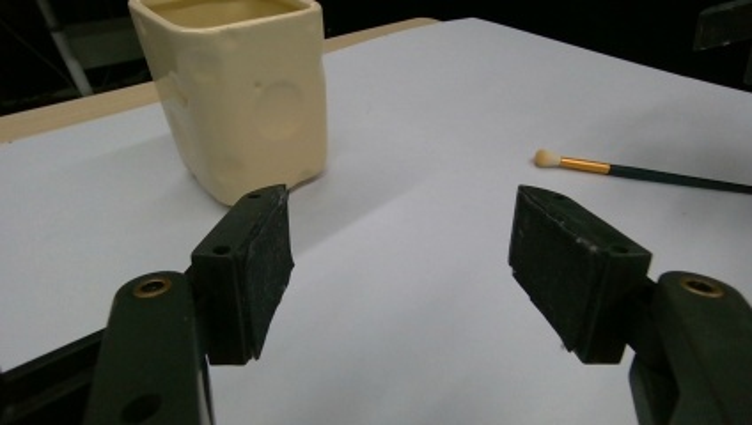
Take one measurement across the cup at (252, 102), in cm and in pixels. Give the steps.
True size ≈ 9.5 cm
Edge pixels: (162, 102), (325, 102)
Size in pixels = 325 − 162 = 163 px
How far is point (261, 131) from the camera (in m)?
0.21
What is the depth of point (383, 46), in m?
0.48
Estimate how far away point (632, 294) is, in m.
0.07
